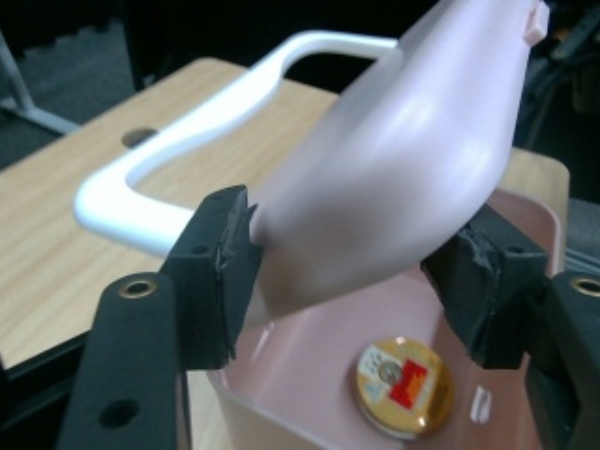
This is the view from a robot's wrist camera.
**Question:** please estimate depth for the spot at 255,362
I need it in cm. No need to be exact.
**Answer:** Approx. 32 cm.

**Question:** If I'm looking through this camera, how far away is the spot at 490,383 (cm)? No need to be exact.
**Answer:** Approx. 30 cm.

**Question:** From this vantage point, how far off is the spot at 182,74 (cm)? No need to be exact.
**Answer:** Approx. 67 cm.

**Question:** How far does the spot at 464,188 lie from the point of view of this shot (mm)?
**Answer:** Approx. 82 mm.

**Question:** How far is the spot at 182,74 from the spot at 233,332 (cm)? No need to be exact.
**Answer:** Approx. 67 cm.

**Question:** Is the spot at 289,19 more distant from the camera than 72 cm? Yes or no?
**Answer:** Yes.

